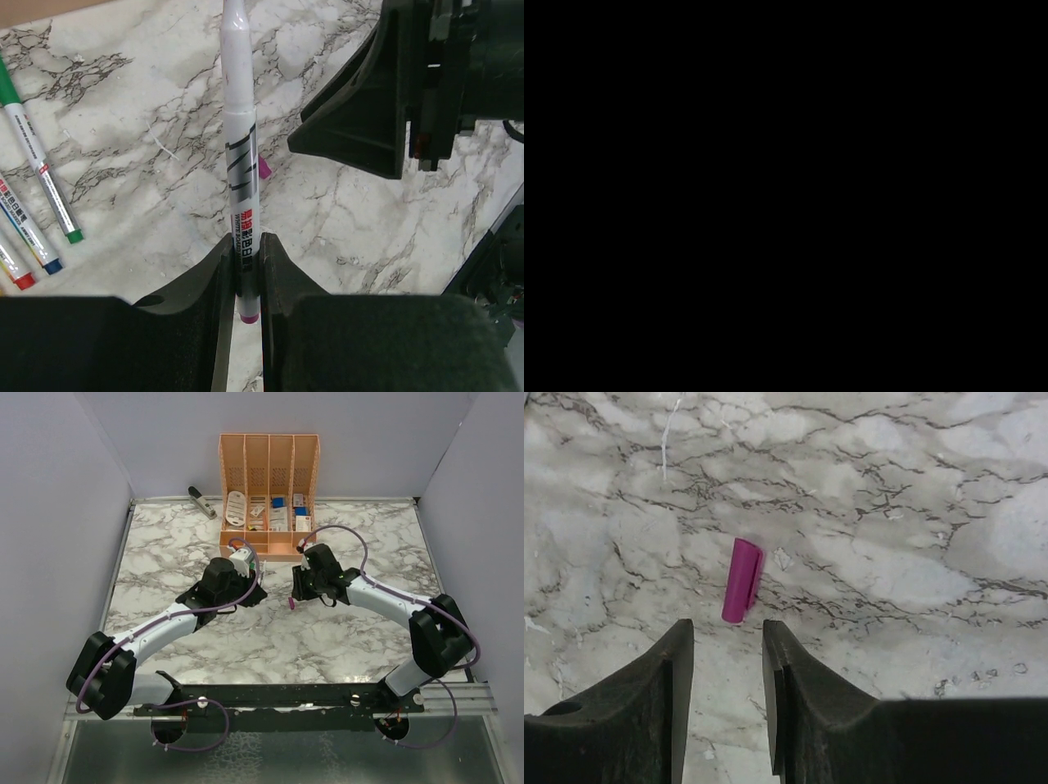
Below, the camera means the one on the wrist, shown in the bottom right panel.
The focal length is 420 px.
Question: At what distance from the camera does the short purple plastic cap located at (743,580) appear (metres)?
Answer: About 0.203 metres from the camera.

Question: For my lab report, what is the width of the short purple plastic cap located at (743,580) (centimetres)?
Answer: It's about 1.6 centimetres across.

